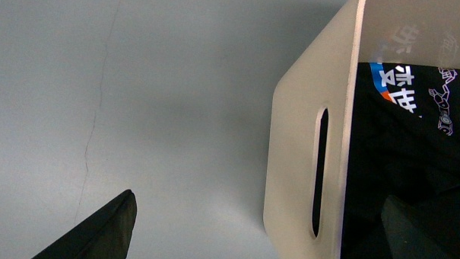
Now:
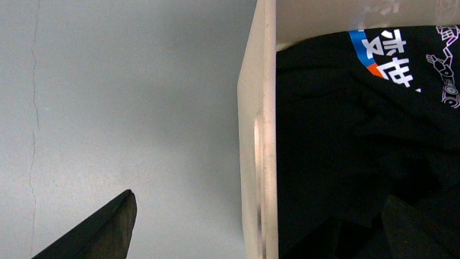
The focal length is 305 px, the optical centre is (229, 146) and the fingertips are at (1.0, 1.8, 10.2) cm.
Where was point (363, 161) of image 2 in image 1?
[371, 168]
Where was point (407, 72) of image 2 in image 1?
[412, 101]
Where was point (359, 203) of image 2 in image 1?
[365, 202]
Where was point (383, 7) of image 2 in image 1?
[398, 48]
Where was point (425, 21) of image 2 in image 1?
[430, 63]
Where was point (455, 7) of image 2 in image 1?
[454, 54]
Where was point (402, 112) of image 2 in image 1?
[407, 132]
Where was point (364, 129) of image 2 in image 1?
[374, 142]
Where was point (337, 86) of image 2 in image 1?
[357, 105]
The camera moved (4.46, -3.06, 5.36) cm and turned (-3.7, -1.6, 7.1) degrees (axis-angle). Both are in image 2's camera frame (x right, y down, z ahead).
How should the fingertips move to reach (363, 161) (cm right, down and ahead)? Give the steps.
Same point in image 1: (371, 168)
Lens distortion: small
Without the rotation = (371, 168) rotated by (3.7, 1.6, -7.1) degrees = (382, 130)
Disparity in y = 130 − 161 = -31 px
Pixels from centre = 130 − 146 = -16 px
Depth = (focal length × move down − pixels from centre × move ahead) / disparity = (305 × (-3.06) − (-16) × 5.36) / (-31) = (-933.3 − (-85.76)) / (-31) = -847.54 / (-31) = 27.3 cm
Right of the camera = (x − centre x) × depth / focal length = (363 − 229) × 27.3 / 305 = 12.0 cm
Down from the camera = (y − centre y) × depth / focal length = (161 − 146) × 27.3 / 305 = 1.3 cm
Offset = (right, down, depth) − fingertips = (12.0, 1.3, 27.3) − (1.0, 1.8, 10.2) = (11.0, -0.5, 17.1) cm
Is that point where the fingertips would close? no
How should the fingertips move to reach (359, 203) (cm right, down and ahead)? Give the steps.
Same point in image 1: (365, 202)
Lens distortion: small
Without the rotation = (365, 202) rotated by (3.7, 1.6, -7.1) degrees = (379, 165)
Disparity in y = 165 − 203 = -38 px
Pixels from centre = 165 − 146 = 19 px
Depth = (focal length × move down − pixels from centre × move ahead) / disparity = (305 × (-3.06) − 19 × 5.36) / (-38) = (-933.3 − 101.84) / (-38) = -1035.14 / (-38) = 27.2 cm
Right of the camera = (x − centre x) × depth / focal length = (359 − 229) × 27.2 / 305 = 11.6 cm
Down from the camera = (y − centre y) × depth / focal length = (203 − 146) × 27.2 / 305 = 5.1 cm
Offset = (right, down, depth) − fingertips = (11.6, 5.1, 27.2) − (1.0, 1.8, 10.2) = (10.6, 3.3, 17.0) cm
Is that point where the fingertips would close? no
